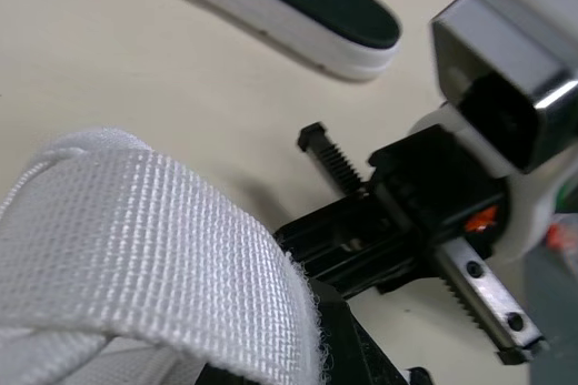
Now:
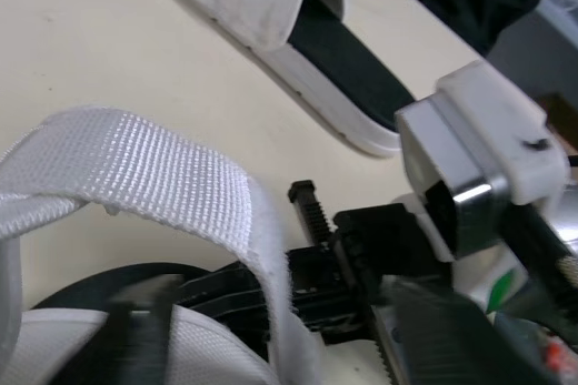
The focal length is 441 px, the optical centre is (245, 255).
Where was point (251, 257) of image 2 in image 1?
moved
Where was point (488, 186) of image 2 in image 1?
[575, 82]
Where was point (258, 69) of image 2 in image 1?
[213, 16]
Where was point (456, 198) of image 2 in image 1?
[538, 105]
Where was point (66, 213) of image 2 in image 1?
moved
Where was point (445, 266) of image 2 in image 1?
[502, 183]
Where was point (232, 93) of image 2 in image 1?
[195, 49]
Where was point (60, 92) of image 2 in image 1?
[11, 95]
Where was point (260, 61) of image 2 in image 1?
[213, 6]
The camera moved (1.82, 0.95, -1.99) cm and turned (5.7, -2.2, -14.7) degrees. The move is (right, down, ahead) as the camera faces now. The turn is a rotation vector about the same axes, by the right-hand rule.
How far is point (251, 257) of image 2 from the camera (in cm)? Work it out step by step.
Same point in image 1: it moved, so can't triangulate
Depth ≈ 8.1 cm
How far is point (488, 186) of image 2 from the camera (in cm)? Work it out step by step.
Same point in image 1: (575, 82)
Lens distortion: too large to triangulate
Depth ≈ 11.3 cm
